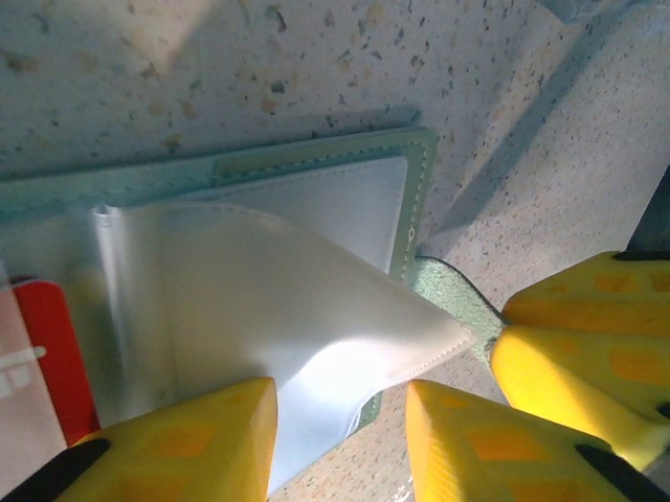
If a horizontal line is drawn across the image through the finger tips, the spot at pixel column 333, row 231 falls above it.
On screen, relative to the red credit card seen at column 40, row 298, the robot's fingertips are lower.
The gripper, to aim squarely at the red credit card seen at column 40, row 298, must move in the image up.
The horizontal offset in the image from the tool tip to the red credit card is 4 cm to the left.
